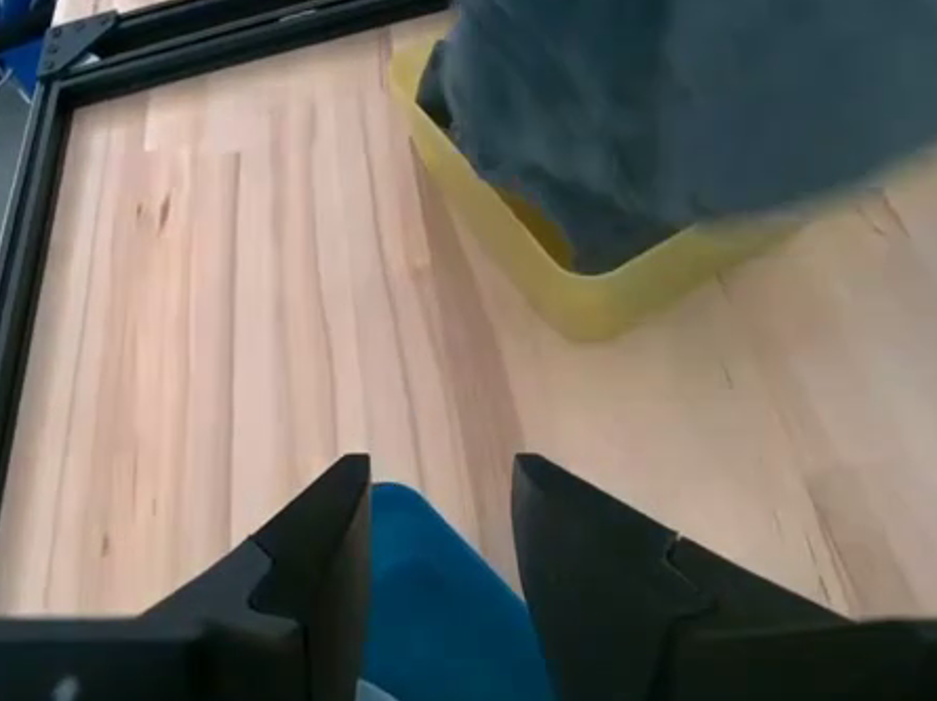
**how far do I still have to push forward to be even with the blue bin at (x=420, y=565)
I need it in millimetres.**
Approximately 156mm

**How much should the hand move up or down, in its own frame, to line up with the blue bin at (x=420, y=565)? I need it in millimetres.**
Down by 127mm

